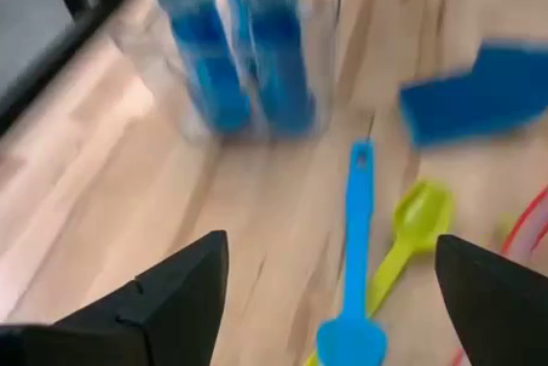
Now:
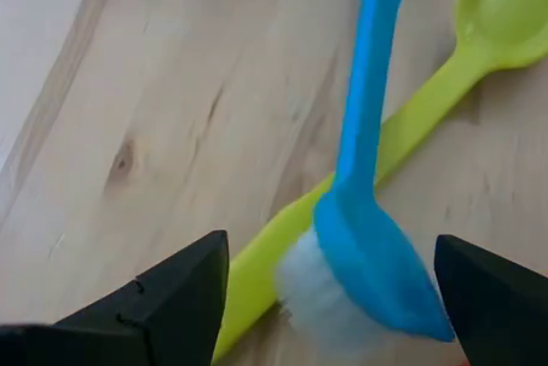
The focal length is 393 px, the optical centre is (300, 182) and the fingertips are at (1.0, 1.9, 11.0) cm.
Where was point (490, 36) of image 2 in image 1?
[410, 236]
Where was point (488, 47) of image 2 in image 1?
[409, 243]
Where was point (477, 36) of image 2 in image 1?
[404, 237]
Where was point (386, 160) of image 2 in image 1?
[372, 303]
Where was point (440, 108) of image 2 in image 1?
[393, 275]
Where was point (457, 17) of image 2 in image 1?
[394, 225]
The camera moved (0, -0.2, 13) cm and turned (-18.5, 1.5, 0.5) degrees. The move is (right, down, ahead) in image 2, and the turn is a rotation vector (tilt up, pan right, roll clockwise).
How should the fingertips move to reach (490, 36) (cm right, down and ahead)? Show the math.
Match in image 1: (410, 236)
Lens distortion: small
Corrected for the turn = (410, 236) rotated by (18.5, -1.5, -0.5) degrees = (400, 107)
Parallax in x = 400 - 490 = -90 px
Pixels from centre = 400 - 300 = 100 px
Depth = (focal length * move right - pixels from centre * move ahead) / parallax = (393 * 0 - 100 * 13) / (-90) = (0 - 1300) / (-90) = -1300 / (-90) = 14.4 cm
Right of the camera = (x - centre x) * depth / focal length = (490 - 300) * 14.4 / 393 = 7.0 cm
Down from the camera = (y - centre y) * depth / focal length = (36 - 182) * 14.4 / 393 = -5.3 cm
From the fingertips = (right, down, depth) - fingertips = (7.0, -5.3, 14.4) - (1.0, 1.9, 11.0) = (6.0, -7.2, 3.4) cm
Between the fingers? no
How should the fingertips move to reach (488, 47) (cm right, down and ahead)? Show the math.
Match in image 1: (409, 243)
Lens distortion: small
Corrected for the turn = (409, 243) rotated by (18.5, -1.5, -0.5) degrees = (398, 114)
Parallax in x = 398 - 488 = -90 px
Pixels from centre = 398 - 300 = 98 px
Depth = (focal length * move right - pixels from centre * move ahead) / parallax = (393 * 0 - 98 * 13) / (-90) = (0 - 1274) / (-90) = -1274 / (-90) = 14.2 cm
Right of the camera = (x - centre x) * depth / focal length = (488 - 300) * 14.2 / 393 = 6.8 cm
Down from the camera = (y - centre y) * depth / focal length = (47 - 182) * 14.2 / 393 = -4.9 cm
From the fingertips = (right, down, depth) - fingertips = (6.8, -4.9, 14.2) - (1.0, 1.9, 11.0) = (5.8, -6.8, 3.2) cm
Between the fingers? no
